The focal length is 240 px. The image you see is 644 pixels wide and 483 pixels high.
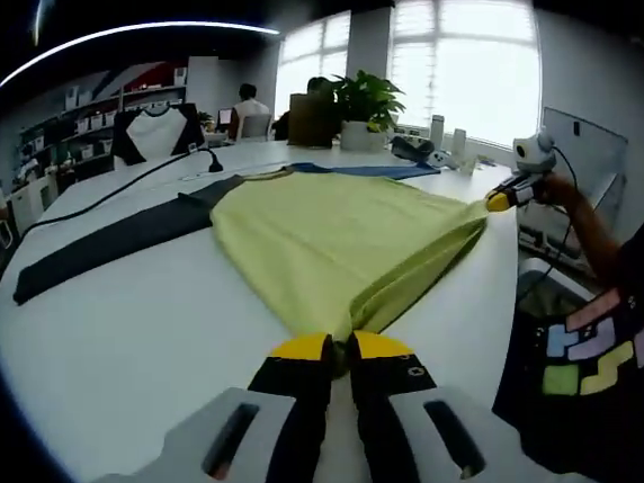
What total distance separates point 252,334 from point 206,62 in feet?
18.773

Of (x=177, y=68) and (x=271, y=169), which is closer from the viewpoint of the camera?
(x=271, y=169)

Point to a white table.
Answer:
(122,332)

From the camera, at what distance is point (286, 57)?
327.2 cm

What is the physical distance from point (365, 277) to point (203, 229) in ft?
0.611

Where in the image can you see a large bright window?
(471,56)

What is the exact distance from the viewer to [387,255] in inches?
8.29

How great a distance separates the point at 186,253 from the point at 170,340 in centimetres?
10.4

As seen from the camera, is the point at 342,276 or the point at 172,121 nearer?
the point at 342,276

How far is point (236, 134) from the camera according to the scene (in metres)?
2.319

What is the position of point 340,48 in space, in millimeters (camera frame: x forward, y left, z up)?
(2518, -195, 2697)

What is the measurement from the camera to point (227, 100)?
4284mm

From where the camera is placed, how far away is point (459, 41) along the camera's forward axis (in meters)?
1.443

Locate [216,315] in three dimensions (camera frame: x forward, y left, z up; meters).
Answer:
(0.139, 0.069, -0.049)

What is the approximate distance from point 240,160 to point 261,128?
2.170 meters

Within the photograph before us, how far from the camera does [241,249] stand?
20.7 centimetres

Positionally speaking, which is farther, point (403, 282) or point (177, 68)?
point (177, 68)

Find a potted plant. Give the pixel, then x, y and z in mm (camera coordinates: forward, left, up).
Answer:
(364, 101), at (833, -163, 567)

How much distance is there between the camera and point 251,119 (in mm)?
2311

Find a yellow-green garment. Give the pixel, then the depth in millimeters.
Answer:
[336, 242], 228 millimeters

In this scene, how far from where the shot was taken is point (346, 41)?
7.880 feet
